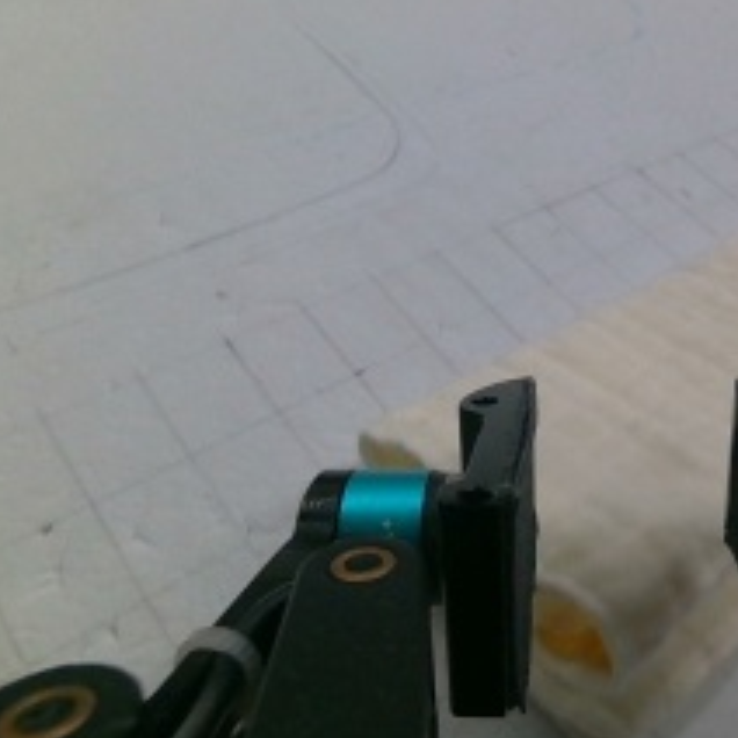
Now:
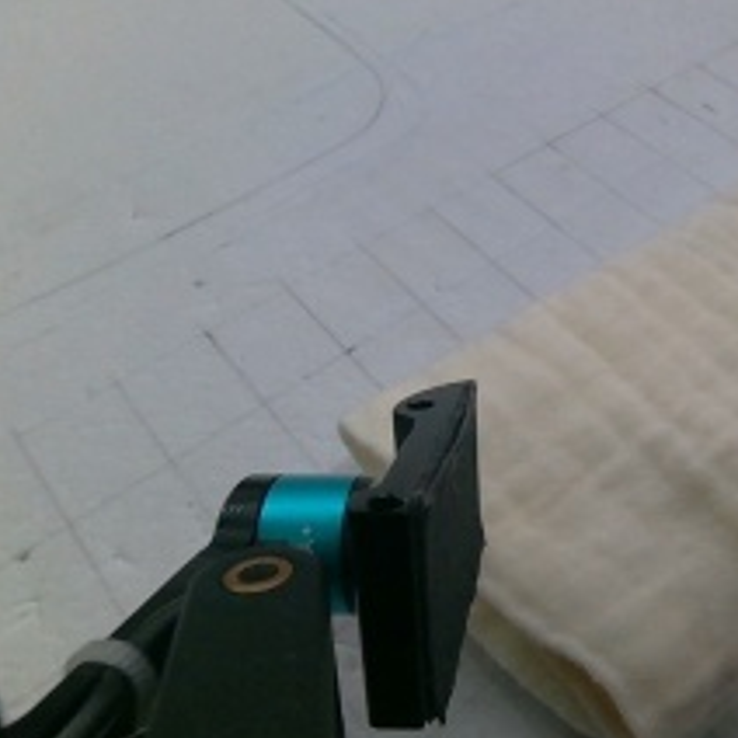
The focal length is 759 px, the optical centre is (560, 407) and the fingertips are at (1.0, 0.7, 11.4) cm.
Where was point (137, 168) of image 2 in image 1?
[165, 179]
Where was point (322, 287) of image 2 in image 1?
[335, 311]
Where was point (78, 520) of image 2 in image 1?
[100, 501]
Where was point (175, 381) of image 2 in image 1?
[196, 382]
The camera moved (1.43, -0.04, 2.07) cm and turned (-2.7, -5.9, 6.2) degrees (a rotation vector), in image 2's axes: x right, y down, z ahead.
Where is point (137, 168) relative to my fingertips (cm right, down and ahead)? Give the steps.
In image 1: (165, 179)
Lens distortion: small
With the camera's turn undone = (165, 179) rotated by (2.7, 5.9, -6.2) degrees = (232, 190)
Parallax in x = 232 − 137 = 95 px
Pixels from centre = 232 − 560 = -328 px
Depth = (focal length × move right − pixels from centre × move ahead) / parallax = (759 × 1.43 − (-328) × 2.07) / 95 = (1085.37 − (-678.96)) / 95 = 1764.33 / 95 = 18.6 cm
Right of the camera = (x − centre x) × depth / focal length = (137 − 560) × 18.6 / 759 = -10.4 cm
Down from the camera = (y − centre y) × depth / focal length = (168 − 407) × 18.6 / 759 = -5.9 cm
Offset = (right, down, depth) − fingertips = (-10.4, -5.9, 18.6) − (1.0, 0.7, 11.4) = (-11.4, -6.6, 7.2) cm
If I closed now, would that point be between the fingertips? no
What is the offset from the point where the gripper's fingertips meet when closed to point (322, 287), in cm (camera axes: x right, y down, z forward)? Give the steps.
In image 1: (335, 311)
Lens distortion: small
With the camera's turn undone = (335, 311) rotated by (2.7, 5.9, -6.2) degrees = (406, 298)
Parallax in x = 406 − 322 = 84 px
Pixels from centre = 406 − 560 = -154 px
Depth = (focal length × move right − pixels from centre × move ahead) / parallax = (759 × 1.43 − (-154) × 2.07) / 84 = (1085.37 − (-318.78)) / 84 = 1404.15 / 84 = 16.7 cm
Right of the camera = (x − centre x) × depth / focal length = (322 − 560) × 16.7 / 759 = -5.2 cm
Down from the camera = (y − centre y) × depth / focal length = (287 − 407) × 16.7 / 759 = -2.6 cm
Offset = (right, down, depth) − fingertips = (-5.2, -2.6, 16.7) − (1.0, 0.7, 11.4) = (-6.2, -3.3, 5.3) cm
If I closed now, would that point be between the fingertips? no
